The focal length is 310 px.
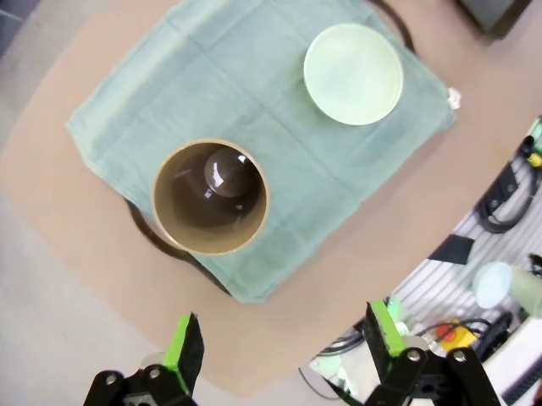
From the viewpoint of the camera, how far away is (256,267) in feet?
1.27

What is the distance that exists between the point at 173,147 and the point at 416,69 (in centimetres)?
32.3

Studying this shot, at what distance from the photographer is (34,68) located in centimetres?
109.5

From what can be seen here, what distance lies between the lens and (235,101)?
0.35 metres

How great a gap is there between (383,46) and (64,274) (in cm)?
153.7

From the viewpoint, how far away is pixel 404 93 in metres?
0.35

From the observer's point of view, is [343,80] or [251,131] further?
[251,131]

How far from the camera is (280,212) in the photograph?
15.08 inches

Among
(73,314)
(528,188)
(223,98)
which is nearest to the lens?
(223,98)

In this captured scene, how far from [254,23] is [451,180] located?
1.130ft

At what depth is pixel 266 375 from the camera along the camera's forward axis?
45.4cm

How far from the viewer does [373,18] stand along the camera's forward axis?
0.32 m

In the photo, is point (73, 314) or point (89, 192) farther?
point (73, 314)

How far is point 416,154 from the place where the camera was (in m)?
0.38

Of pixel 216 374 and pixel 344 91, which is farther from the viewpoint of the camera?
pixel 216 374

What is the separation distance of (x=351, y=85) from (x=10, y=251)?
1746 mm

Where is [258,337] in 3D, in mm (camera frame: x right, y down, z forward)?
(-17, 197, 436)

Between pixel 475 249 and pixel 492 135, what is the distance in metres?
0.31

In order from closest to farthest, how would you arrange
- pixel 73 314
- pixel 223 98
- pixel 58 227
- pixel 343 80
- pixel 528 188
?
pixel 343 80
pixel 223 98
pixel 58 227
pixel 528 188
pixel 73 314

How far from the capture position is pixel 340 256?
410mm

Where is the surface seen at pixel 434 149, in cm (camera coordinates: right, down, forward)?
(23.0, -8.2, 38.1)

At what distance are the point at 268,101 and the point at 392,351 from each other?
0.32 metres

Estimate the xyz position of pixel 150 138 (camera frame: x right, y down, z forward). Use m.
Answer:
(-0.148, -0.086, 0.352)
